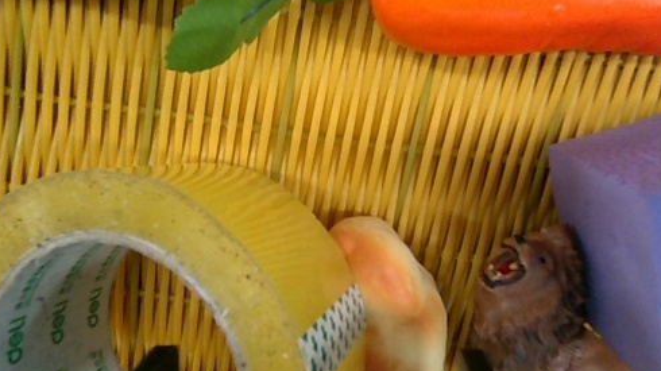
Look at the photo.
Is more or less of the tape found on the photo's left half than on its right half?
More.

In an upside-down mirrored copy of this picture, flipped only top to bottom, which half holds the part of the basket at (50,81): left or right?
Left.

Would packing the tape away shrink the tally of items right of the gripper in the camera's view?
No.

